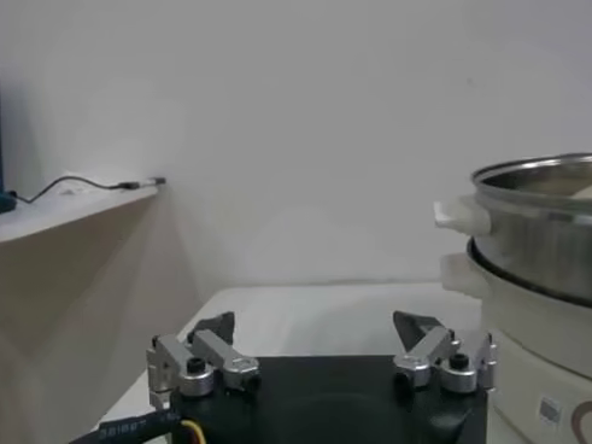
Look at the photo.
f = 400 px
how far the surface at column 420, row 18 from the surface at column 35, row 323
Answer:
96.2 centimetres
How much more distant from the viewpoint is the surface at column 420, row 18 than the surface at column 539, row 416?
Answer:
29.8 centimetres
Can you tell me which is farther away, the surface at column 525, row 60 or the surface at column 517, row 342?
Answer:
the surface at column 525, row 60
